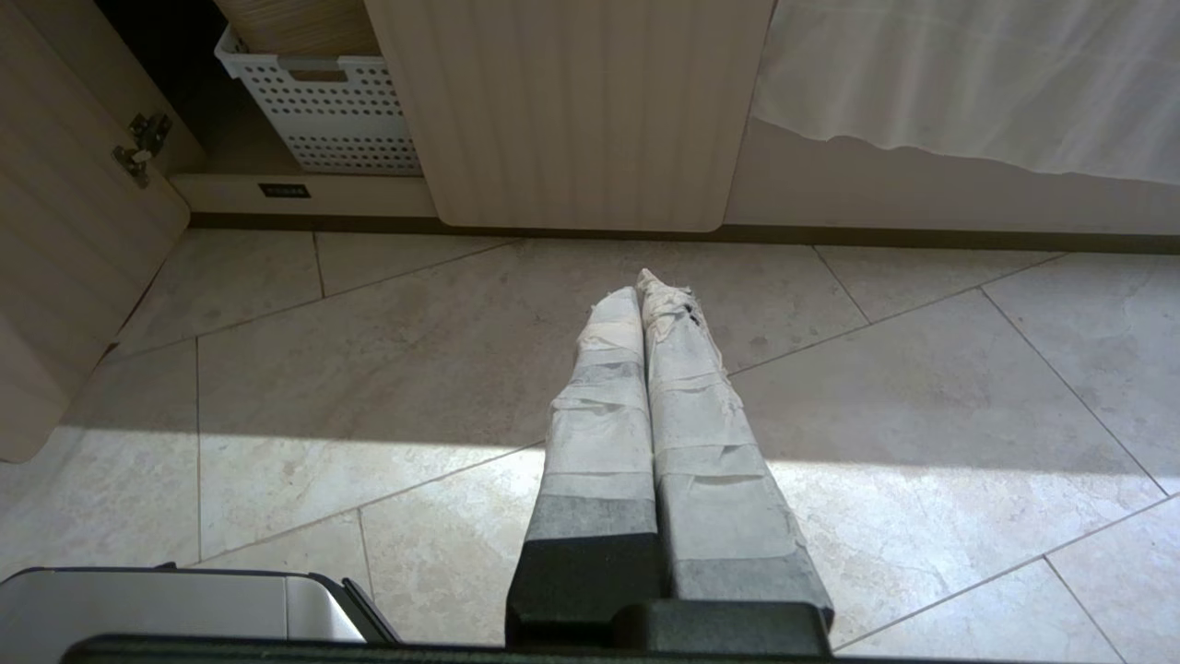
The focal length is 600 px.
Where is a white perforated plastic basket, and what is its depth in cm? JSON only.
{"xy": [337, 121], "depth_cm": 84.2}
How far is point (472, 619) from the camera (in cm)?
65.5
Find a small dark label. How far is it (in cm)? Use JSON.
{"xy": [272, 190], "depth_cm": 88.6}
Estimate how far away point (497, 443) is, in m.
0.77
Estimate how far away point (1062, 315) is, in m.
0.84
